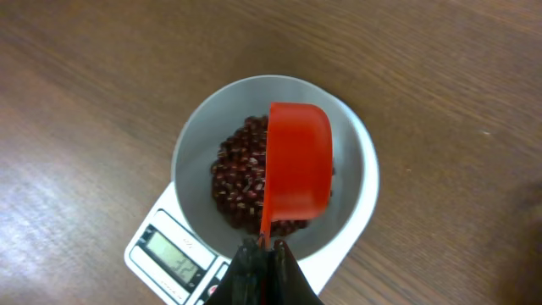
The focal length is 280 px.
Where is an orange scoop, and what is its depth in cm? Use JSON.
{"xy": [300, 145], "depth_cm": 10.9}
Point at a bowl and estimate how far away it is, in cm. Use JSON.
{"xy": [241, 101], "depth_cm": 19.6}
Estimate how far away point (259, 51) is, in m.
0.282
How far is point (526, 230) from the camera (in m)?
0.215
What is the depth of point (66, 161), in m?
0.290
